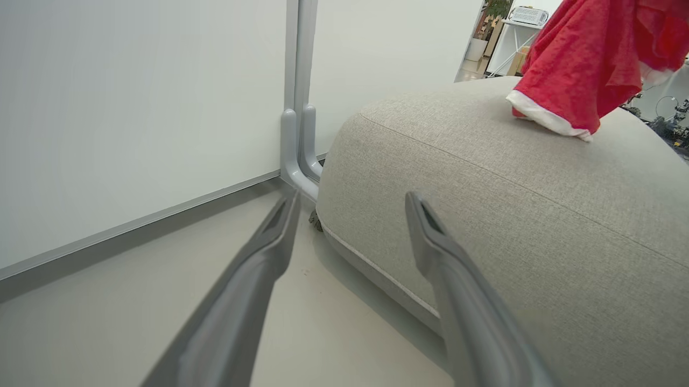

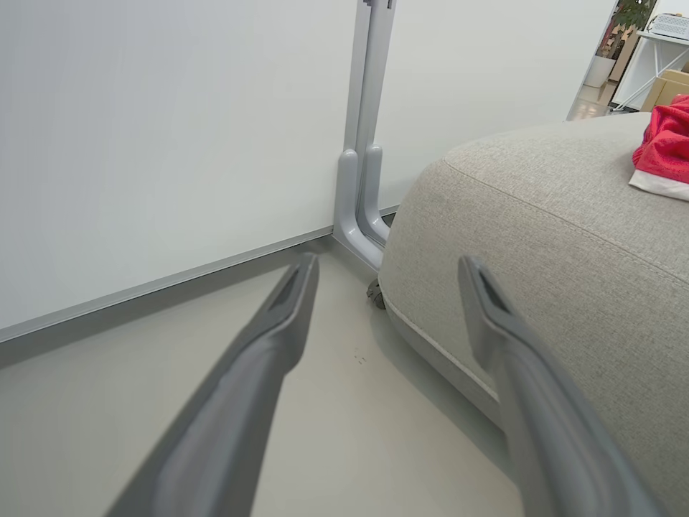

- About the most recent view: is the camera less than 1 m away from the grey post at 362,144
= yes
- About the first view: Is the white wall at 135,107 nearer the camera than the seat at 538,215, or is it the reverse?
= seat
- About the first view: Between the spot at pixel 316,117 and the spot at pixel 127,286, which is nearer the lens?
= spot at pixel 127,286
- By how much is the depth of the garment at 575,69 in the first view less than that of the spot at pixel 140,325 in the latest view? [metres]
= 0.262
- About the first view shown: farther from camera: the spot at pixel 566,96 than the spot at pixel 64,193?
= no
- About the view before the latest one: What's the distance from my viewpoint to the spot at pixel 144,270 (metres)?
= 0.473
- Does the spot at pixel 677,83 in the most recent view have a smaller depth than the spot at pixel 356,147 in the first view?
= no
